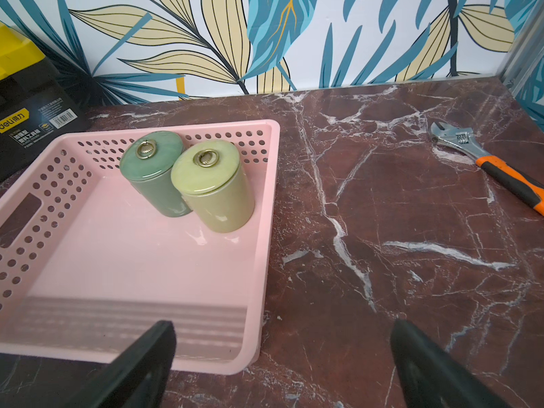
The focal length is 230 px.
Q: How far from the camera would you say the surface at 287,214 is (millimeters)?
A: 315 millimeters
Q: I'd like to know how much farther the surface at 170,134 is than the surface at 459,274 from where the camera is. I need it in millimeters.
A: 64 millimeters
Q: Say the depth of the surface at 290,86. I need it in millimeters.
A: 511 millimeters
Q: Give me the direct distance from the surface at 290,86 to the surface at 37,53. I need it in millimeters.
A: 452 millimeters
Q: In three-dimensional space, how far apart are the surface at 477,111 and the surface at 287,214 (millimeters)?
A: 360 millimeters
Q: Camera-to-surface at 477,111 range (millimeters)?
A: 364 millimeters
